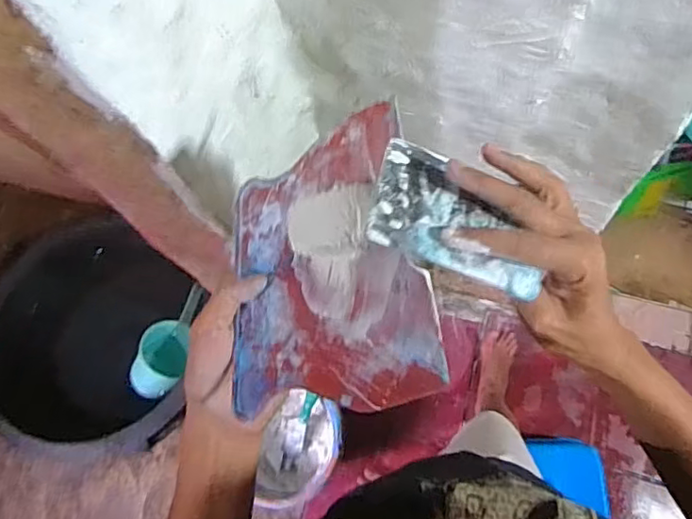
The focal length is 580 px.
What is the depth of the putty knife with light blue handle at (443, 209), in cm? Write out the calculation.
Edge pixels: (371, 207), (543, 278)
Actual size ≈ 10.9 cm
Size in pixels = √((543 − 371)² + (278 − 207)²) = 186 px
Distance from the camera = focal length × actual size / size in pixels = 580 × 10.9 / 186 = 34.0 cm
